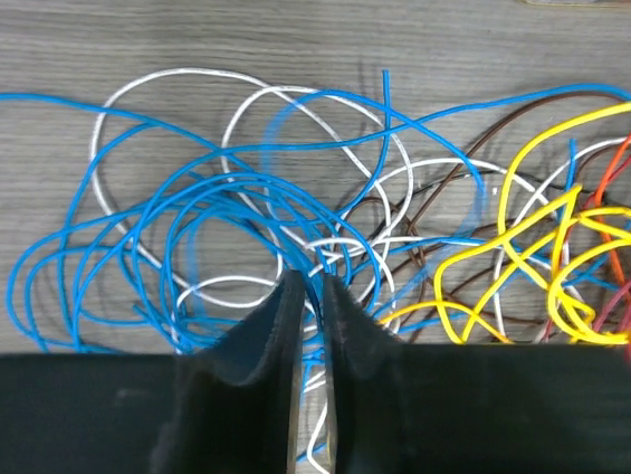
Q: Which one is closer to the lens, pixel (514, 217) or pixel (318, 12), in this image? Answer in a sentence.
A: Comparing how far pixel (514, 217) and pixel (318, 12) are from the camera, the nearer is pixel (318, 12).
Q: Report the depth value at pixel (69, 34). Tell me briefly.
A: Pixel (69, 34) appears at a camera distance of 5.9 inches.
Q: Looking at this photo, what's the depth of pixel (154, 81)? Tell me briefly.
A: The camera depth at pixel (154, 81) is 6.2 inches.
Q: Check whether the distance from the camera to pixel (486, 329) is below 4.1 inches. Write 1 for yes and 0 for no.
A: 0
